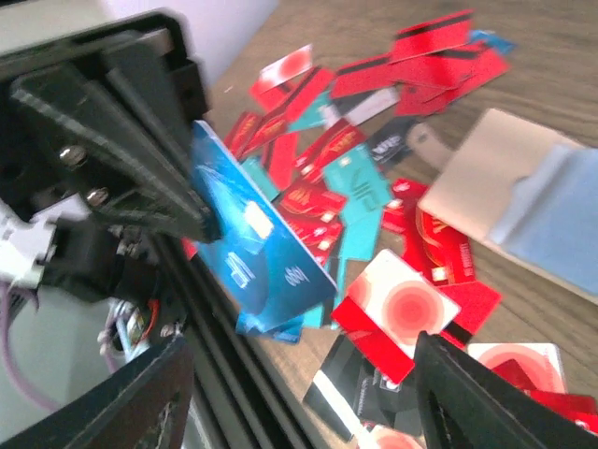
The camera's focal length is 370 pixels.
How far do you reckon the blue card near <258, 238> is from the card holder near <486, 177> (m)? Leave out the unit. 0.255
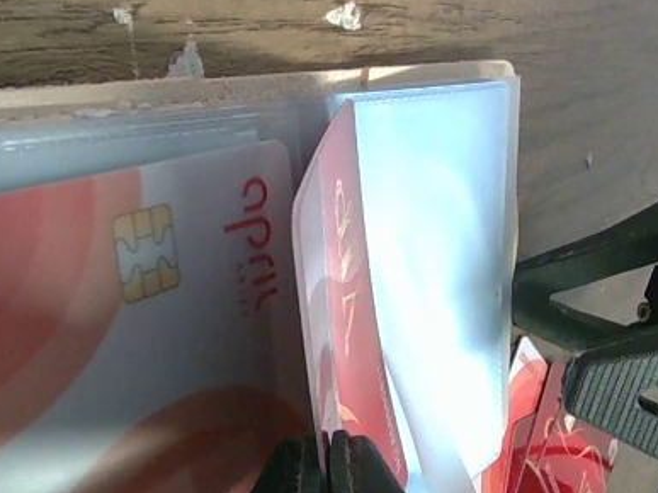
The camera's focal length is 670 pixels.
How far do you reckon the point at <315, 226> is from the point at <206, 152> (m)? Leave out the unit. 0.022
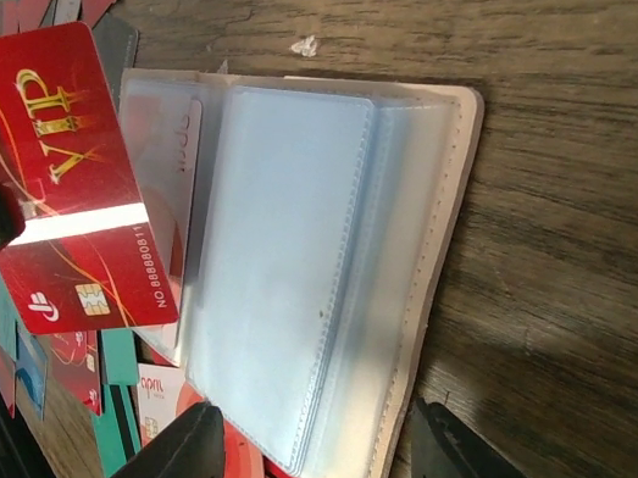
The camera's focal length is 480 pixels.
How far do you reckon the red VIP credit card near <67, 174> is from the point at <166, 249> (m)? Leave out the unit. 0.044
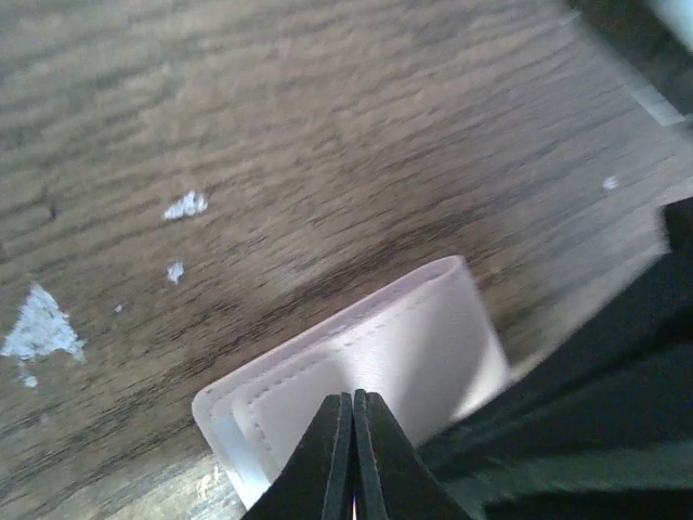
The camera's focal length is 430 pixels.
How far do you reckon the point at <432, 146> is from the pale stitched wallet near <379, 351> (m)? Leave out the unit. 0.062
